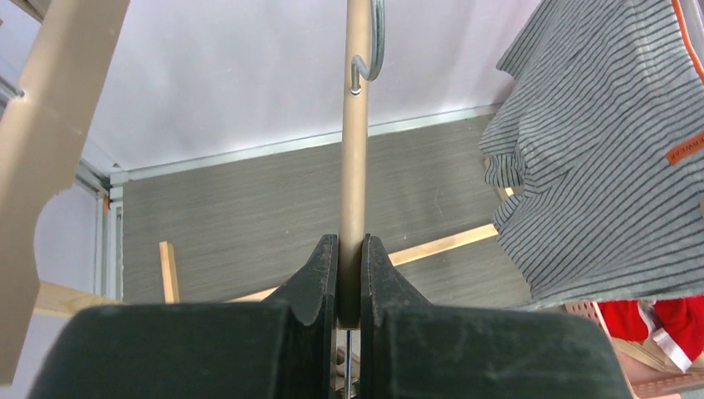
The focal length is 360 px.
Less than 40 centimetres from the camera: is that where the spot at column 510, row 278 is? No
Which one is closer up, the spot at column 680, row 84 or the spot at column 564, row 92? The spot at column 680, row 84
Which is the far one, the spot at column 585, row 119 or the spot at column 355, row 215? The spot at column 585, row 119
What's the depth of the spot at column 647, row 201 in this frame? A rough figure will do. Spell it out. Twenty-four centimetres
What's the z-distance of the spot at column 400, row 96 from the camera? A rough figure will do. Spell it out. Sixty-six centimetres
